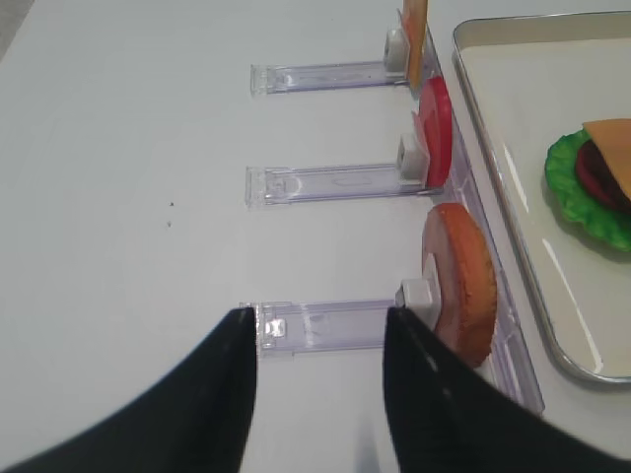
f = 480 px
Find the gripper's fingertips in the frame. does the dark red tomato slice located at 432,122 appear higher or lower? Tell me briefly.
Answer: The dark red tomato slice located at 432,122 is higher in the frame.
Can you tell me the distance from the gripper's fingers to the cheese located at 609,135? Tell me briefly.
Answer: Measured at the fingertips, my distance to the cheese located at 609,135 is 33cm.
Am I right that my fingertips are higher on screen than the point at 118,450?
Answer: Yep.
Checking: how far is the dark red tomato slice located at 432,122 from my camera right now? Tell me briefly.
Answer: The range from the camera to the dark red tomato slice located at 432,122 is 35cm.
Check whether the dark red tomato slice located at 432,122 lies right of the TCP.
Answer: yep
